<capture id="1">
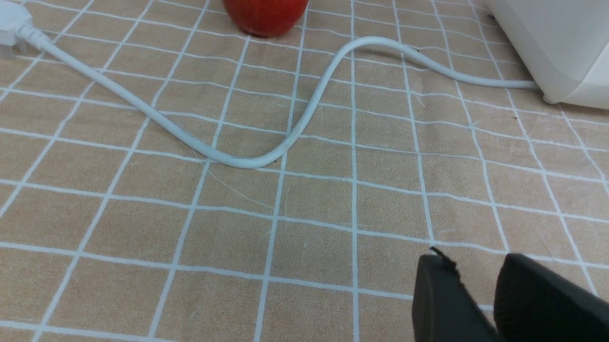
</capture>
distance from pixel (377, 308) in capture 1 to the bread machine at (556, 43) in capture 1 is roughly 29.2 cm
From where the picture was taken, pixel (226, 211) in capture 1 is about 23.0 cm away.
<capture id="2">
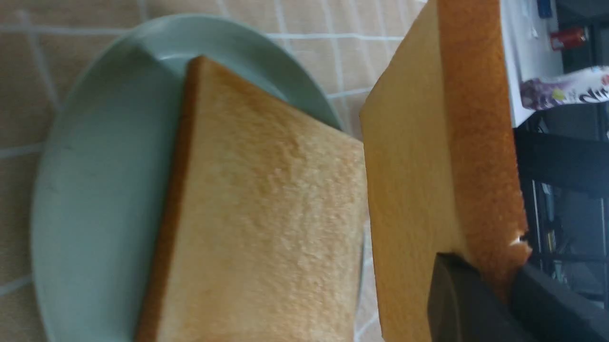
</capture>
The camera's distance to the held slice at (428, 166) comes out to 13.5 cm.
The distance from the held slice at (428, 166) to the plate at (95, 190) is 11.5 cm.
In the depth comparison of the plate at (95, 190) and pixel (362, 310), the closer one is the plate at (95, 190).
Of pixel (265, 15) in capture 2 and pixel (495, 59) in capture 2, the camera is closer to pixel (495, 59) in capture 2.
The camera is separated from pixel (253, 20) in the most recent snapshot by 25.3 cm.
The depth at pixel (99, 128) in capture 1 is 25.0 cm.
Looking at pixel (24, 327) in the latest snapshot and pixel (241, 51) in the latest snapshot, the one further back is pixel (241, 51) in the latest snapshot.
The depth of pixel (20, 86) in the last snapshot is 14.1 cm.
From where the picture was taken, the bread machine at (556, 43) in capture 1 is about 36.3 cm away.
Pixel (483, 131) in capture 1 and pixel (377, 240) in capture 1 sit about 15.9 cm from each other.
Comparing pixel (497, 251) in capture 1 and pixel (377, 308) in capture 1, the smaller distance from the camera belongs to pixel (377, 308) in capture 1.
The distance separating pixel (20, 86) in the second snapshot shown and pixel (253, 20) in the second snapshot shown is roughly 14.2 cm.
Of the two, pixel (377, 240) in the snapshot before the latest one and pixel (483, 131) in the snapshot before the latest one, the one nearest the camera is pixel (377, 240) in the snapshot before the latest one.
